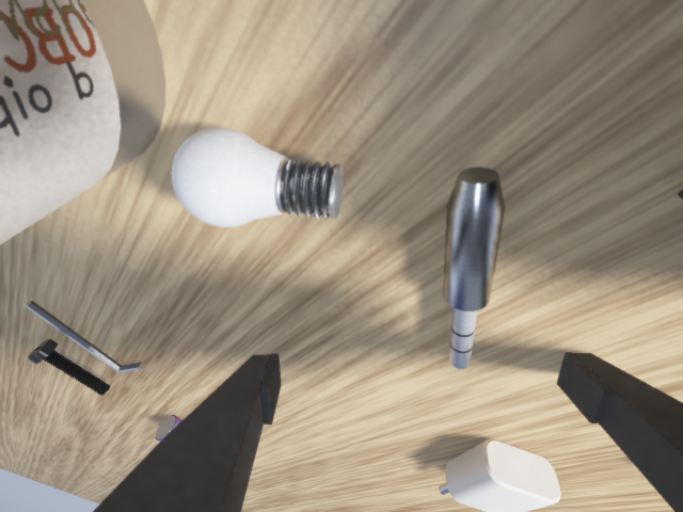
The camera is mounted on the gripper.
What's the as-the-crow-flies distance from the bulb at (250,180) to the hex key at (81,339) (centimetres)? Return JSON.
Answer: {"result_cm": 14.4}
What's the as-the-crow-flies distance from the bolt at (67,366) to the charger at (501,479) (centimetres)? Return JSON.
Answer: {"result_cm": 20.2}
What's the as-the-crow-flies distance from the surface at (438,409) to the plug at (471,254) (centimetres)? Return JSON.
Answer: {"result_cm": 9.2}
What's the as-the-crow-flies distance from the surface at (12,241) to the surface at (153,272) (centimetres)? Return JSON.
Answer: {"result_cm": 5.3}
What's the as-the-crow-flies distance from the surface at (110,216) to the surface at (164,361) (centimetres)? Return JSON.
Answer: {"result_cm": 8.2}
